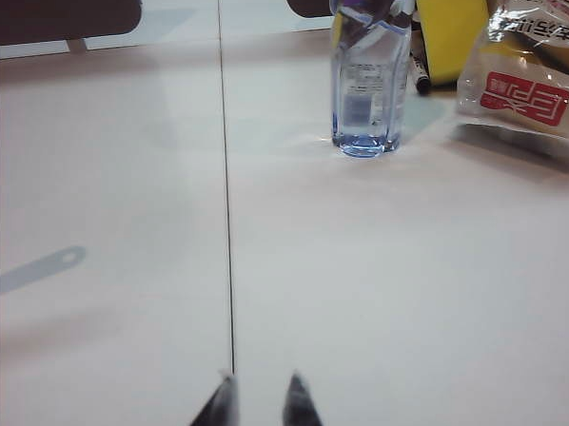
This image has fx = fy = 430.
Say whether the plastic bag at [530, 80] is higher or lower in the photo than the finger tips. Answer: Higher.
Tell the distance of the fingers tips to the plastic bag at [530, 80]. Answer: Approximately 13.2 inches.
